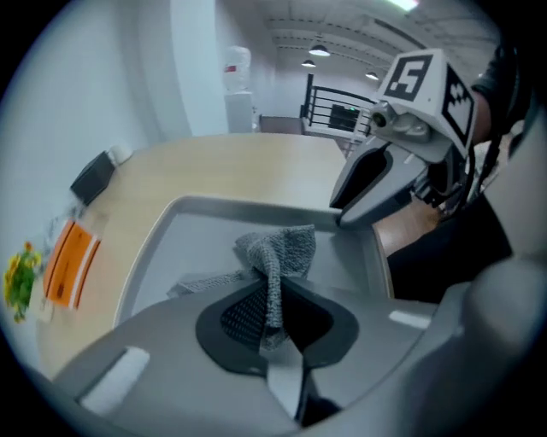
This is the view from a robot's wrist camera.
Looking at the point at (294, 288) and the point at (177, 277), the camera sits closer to the point at (294, 288).
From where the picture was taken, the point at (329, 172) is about 240 millimeters away.
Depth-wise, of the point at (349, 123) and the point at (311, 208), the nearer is the point at (311, 208).
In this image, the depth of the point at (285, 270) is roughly 117 millimeters.
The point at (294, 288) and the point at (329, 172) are 231 millimeters apart.
